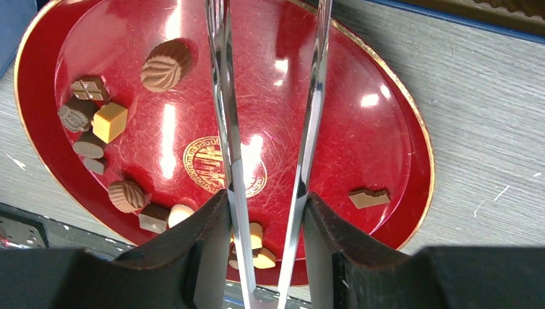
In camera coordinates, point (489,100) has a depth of 7 in.
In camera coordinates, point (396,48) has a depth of 7 in.
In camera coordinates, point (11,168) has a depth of 13 in.
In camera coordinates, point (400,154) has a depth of 8 in.
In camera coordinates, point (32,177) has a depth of 13 in.
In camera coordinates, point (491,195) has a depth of 9 in.
